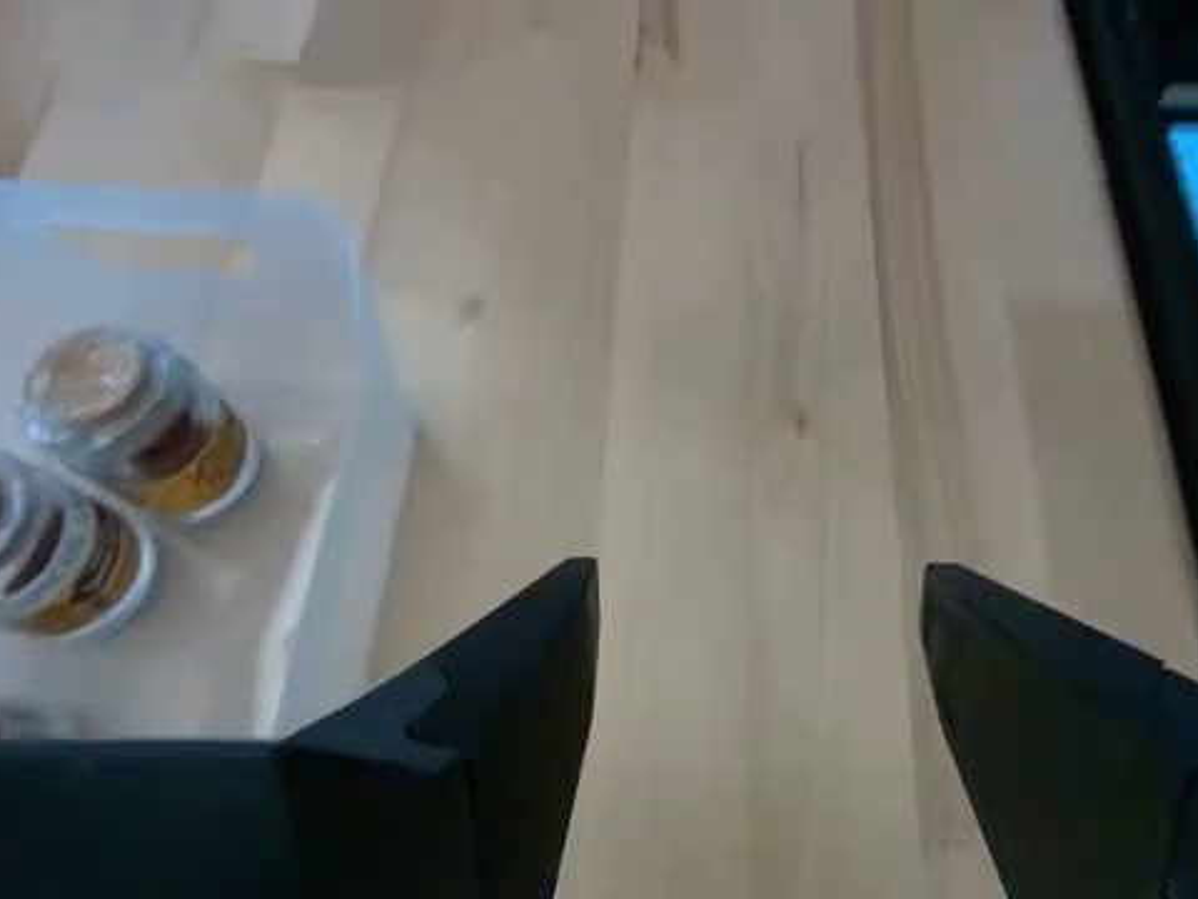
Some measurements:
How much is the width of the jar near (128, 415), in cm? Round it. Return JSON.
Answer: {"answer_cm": 4}
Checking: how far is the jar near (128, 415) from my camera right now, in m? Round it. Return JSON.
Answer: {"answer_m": 0.20}
